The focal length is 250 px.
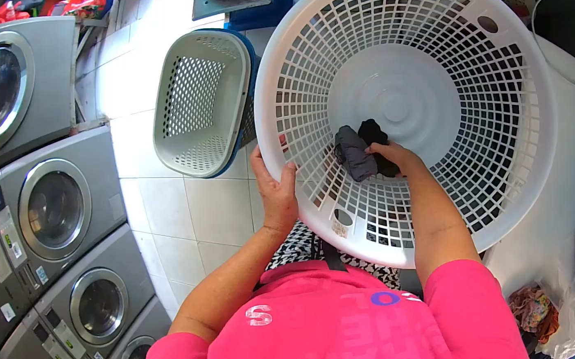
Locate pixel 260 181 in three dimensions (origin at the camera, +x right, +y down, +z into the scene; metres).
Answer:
(-0.038, 0.003, 0.349)

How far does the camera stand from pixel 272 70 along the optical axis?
31.8cm

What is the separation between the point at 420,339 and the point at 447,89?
1.911 feet

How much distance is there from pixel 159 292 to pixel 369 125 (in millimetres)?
2314

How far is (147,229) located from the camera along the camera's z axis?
164.2 cm

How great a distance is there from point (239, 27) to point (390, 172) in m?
0.991

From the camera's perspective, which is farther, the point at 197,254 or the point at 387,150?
the point at 197,254

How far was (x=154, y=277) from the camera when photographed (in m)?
1.874

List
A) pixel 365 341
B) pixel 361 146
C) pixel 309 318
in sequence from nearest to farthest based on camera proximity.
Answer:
pixel 365 341 < pixel 309 318 < pixel 361 146

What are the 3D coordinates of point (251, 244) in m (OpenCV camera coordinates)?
(-0.051, 0.089, 0.339)

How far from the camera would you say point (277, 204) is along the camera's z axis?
1.105ft

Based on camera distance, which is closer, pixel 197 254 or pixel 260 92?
pixel 260 92

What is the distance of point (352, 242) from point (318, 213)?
0.223 feet

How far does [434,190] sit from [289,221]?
219 mm

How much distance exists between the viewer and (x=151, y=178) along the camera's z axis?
1501mm

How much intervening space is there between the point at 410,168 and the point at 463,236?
0.186 m

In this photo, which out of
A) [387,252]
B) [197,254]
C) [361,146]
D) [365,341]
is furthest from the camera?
[197,254]

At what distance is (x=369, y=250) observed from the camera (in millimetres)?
356

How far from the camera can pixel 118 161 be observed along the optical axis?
1.591m

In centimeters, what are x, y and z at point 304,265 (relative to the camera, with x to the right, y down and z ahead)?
(2.7, 14.4, 40.4)

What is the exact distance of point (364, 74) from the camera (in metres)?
0.547

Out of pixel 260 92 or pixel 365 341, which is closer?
pixel 365 341

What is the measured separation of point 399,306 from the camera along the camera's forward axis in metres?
0.209
